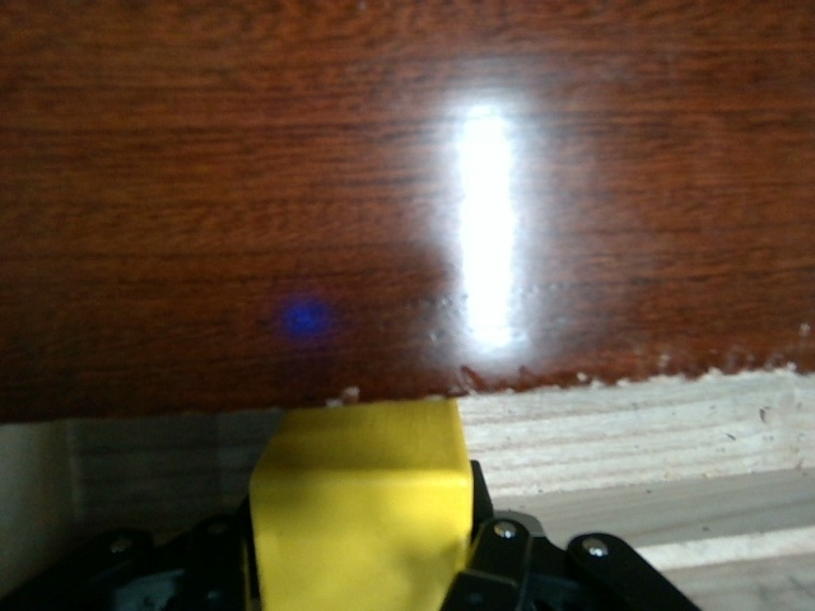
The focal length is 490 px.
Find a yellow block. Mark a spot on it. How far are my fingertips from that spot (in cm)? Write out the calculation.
Where the fingertips would meet: at (378, 486), depth ≈ 16.4 cm
Yellow block: at (361, 490), depth ≈ 11.3 cm
Ahead = object depth - fingertip depth = 11.3 - 16.4 = -5.1 cm
Right of the fingertips ≈ -0.1 cm
Down from the fingertips ≈ -1.8 cm
Straight-line distance = √(ahead² + right² + down²) = √((-5.1)² + (-0.1)² + (-1.8)²) = 5.4 cm
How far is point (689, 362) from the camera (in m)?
0.096
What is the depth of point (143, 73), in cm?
7.9
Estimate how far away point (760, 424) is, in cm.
19.9
